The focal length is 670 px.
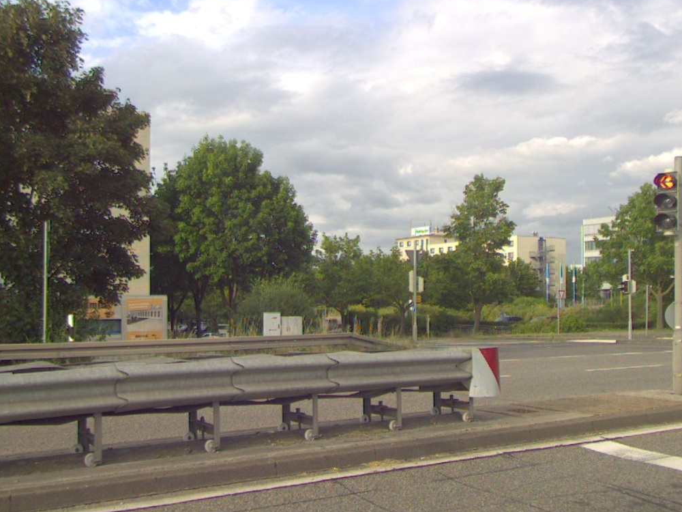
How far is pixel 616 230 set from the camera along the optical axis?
178 feet

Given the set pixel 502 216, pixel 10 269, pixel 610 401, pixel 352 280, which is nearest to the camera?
pixel 610 401

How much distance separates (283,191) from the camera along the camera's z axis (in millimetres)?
43240

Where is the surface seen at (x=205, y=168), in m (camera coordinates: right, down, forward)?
(-8.31, -5.11, 40.55)

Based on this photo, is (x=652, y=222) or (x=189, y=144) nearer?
(x=652, y=222)

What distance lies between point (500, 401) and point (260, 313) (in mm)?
26773

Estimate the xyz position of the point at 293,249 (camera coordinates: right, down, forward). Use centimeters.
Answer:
(-328, -38, 4517)

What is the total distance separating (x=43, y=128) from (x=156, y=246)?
85.9 ft

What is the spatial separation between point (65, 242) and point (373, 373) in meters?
15.6

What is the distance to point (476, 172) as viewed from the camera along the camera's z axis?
59095mm

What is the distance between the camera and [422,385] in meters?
7.28

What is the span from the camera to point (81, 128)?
15635mm

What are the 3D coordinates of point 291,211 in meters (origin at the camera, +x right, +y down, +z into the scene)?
(-3.21, -2.72, 42.49)

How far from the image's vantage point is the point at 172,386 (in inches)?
210

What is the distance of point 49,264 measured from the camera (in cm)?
1619

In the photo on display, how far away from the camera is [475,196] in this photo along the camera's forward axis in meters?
58.9

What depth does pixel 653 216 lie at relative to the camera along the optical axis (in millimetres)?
9929

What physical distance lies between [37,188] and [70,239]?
3570 mm

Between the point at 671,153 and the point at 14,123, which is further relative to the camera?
the point at 14,123

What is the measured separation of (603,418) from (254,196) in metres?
35.9

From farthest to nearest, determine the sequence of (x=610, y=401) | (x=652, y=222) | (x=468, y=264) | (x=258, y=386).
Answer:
(x=468, y=264), (x=652, y=222), (x=610, y=401), (x=258, y=386)

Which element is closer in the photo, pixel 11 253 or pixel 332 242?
pixel 11 253

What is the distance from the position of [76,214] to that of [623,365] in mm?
13681
